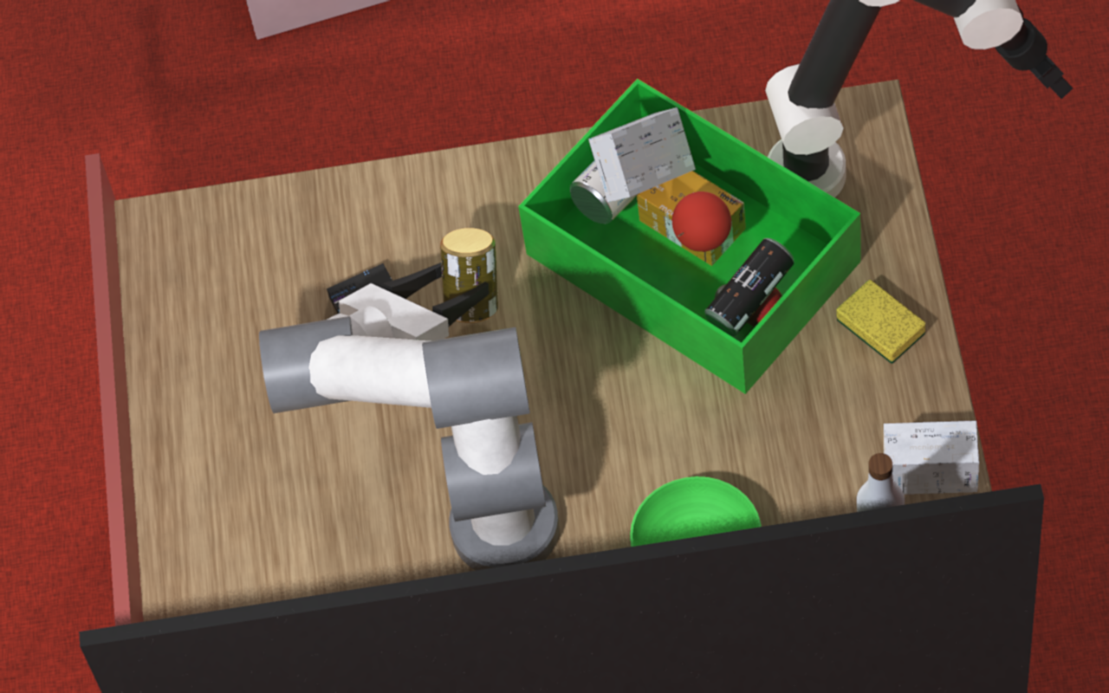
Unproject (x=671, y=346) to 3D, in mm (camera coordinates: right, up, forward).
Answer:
(158, 1, 4462)

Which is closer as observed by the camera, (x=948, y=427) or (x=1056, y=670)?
(x=948, y=427)

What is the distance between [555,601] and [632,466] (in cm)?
45.2

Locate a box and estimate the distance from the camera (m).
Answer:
(642,154), 4.409 m

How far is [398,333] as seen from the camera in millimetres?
4320

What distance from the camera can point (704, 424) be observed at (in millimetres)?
4397

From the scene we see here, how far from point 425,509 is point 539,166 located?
56.1 centimetres

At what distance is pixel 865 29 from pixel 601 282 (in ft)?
1.653

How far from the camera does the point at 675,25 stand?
5.537 m

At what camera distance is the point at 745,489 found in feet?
14.240

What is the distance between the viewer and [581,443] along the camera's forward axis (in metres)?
4.397

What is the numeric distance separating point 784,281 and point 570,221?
1.029ft

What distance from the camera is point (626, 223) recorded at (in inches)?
179.90

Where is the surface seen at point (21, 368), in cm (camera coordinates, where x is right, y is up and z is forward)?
(-85.5, -3.5, 529.3)

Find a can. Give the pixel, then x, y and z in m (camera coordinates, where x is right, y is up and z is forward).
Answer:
[470,269], at (-0.113, 0.102, 4.406)

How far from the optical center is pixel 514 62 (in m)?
5.525

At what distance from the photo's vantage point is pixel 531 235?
14.766 ft

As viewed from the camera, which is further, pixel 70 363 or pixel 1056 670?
pixel 70 363
